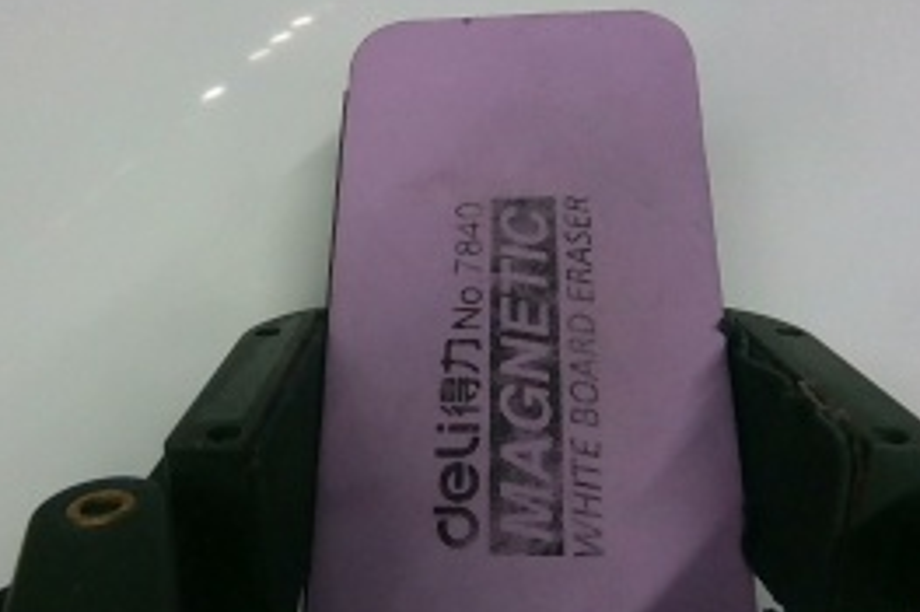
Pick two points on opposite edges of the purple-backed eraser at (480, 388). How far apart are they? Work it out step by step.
Real size ≈ 4.4 cm
Opposite edges: (327, 388), (725, 388)
Size in the image = 725 − 327 = 398 px
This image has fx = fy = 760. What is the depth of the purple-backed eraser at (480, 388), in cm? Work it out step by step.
Depth = focal length × real size ÷ size in the image = 760 × 4.4 ÷ 398 = 8.4 cm
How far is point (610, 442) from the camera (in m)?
0.082
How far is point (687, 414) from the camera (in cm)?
8.3
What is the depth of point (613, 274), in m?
0.089
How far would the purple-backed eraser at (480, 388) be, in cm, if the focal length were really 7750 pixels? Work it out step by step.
Depth = focal length × real size ÷ size in the image = 7750 × 4.4 ÷ 398 = 85.7 cm
